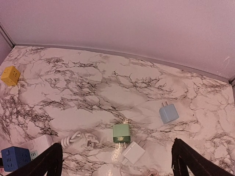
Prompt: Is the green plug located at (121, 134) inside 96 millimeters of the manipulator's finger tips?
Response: No

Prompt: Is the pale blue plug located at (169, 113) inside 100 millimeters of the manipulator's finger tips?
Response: No

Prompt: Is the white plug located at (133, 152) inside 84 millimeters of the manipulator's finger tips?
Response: No

